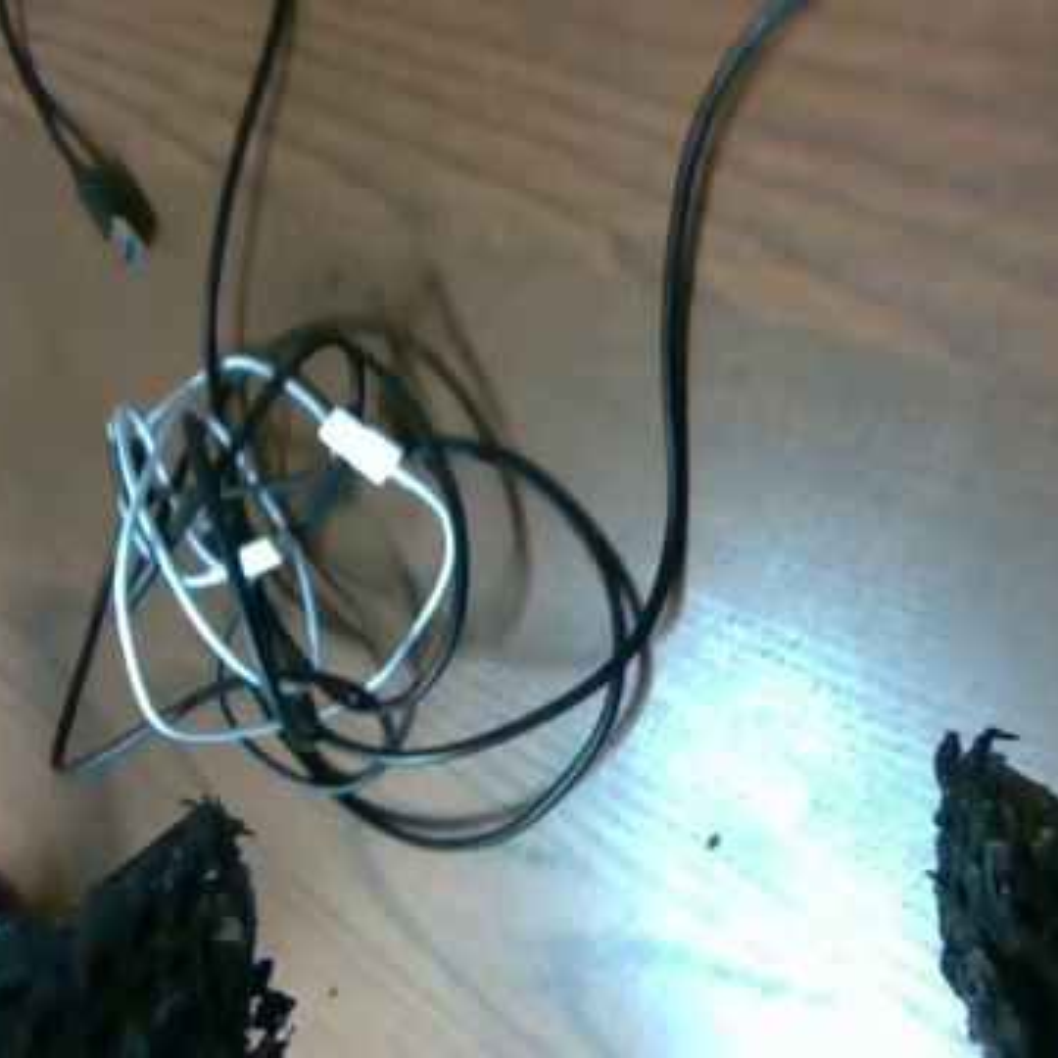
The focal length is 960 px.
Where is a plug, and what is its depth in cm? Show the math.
Location: (113, 195)
Opposite edges: (90, 166), (146, 249)
Apparent size = √((146 − 90)² + (249 − 166)²) = 100 px
True size ≈ 4.0 cm
Distance from the camera = focal length × true size ÷ apparent size = 960 × 4.0 ÷ 100 = 38.4 cm
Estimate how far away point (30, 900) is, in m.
0.485
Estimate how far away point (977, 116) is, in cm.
22.2
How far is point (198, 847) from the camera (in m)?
0.088
